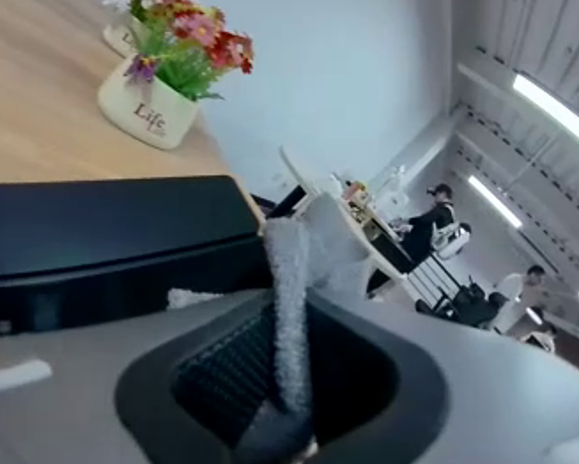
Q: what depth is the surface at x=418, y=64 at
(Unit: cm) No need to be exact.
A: 208
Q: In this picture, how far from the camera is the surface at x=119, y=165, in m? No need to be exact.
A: 0.24
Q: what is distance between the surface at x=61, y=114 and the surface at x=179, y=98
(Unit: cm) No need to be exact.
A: 13
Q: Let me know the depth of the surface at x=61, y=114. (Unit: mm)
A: 199
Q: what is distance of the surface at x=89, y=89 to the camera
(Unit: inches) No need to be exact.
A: 10
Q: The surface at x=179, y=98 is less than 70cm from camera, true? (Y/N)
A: Y
